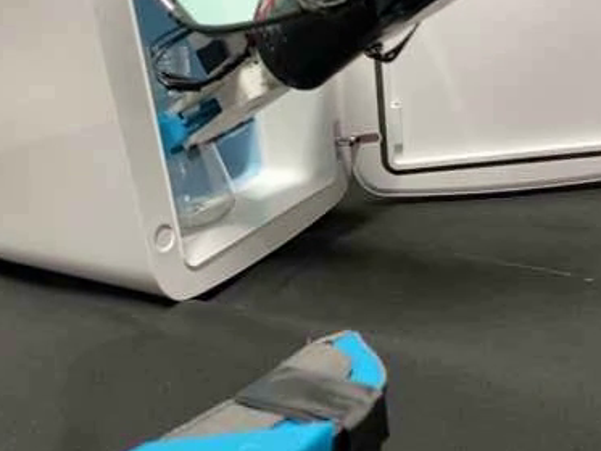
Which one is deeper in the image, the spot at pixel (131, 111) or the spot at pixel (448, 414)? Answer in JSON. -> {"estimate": "spot at pixel (131, 111)"}
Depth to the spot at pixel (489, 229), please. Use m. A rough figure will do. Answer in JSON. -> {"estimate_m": 0.57}
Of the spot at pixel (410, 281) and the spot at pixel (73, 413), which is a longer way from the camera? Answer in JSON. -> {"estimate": "spot at pixel (410, 281)"}
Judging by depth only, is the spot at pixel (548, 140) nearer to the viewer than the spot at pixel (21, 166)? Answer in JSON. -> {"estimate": false}
